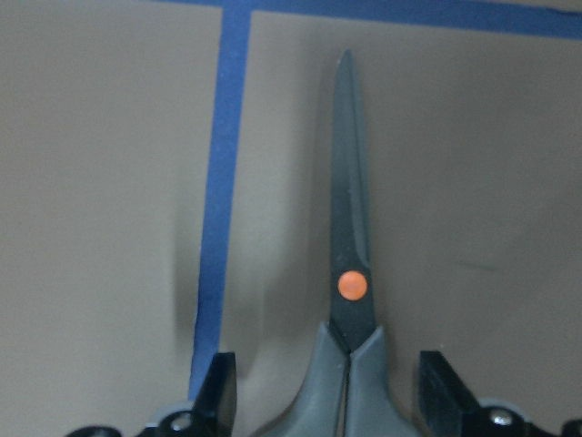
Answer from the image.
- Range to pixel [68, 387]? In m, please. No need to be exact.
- Roughly 0.17 metres from the viewpoint.
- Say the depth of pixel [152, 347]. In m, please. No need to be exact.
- It's roughly 0.16 metres from the lens.
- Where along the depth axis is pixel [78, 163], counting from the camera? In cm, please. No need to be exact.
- Approximately 16 centimetres.
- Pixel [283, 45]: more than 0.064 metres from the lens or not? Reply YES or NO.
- YES
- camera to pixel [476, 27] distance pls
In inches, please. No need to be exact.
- Around 6 inches.
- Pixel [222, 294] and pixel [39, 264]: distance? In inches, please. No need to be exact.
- Estimated: 3 inches.
